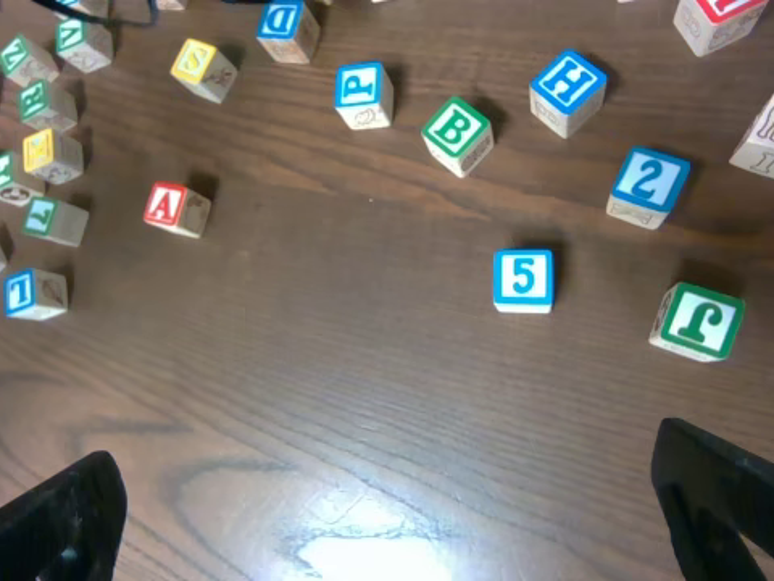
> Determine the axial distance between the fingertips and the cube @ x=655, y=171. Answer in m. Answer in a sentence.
The gripper's remaining advance to be level with the cube @ x=655, y=171 is 0.194 m.
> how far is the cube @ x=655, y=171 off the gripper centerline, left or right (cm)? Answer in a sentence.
The side offset from the fingertips to the cube @ x=655, y=171 works out to 14.4 cm right.
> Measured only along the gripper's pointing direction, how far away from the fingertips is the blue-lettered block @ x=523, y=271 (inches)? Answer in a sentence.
For the fingertips to be even with the blue-lettered block @ x=523, y=271, the arm must advance 7.2 in.
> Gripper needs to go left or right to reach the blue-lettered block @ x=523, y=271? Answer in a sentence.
The lateral correction needed for the blue-lettered block @ x=523, y=271 is to the right.
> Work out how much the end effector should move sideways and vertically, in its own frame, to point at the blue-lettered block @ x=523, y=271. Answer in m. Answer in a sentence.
The sideways and vertical offset from the gripper's axis to the blue-lettered block @ x=523, y=271 is 0.080 m right and 0.036 m down.
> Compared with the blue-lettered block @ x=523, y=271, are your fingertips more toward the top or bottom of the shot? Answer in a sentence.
The fingertips are nearer the bottom of the shot than the blue-lettered block @ x=523, y=271.
